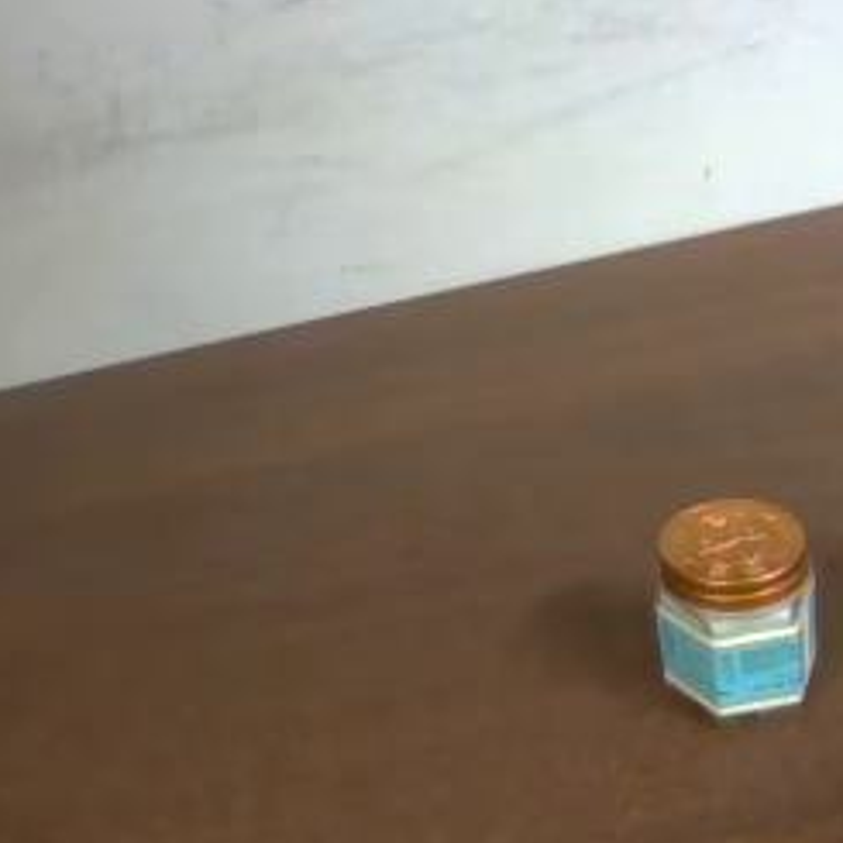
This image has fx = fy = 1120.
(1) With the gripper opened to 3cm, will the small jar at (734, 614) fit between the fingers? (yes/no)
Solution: No.
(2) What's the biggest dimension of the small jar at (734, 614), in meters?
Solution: close to 0.060m
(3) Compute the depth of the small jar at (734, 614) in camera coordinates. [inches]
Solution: Its depth is about 11.7in.
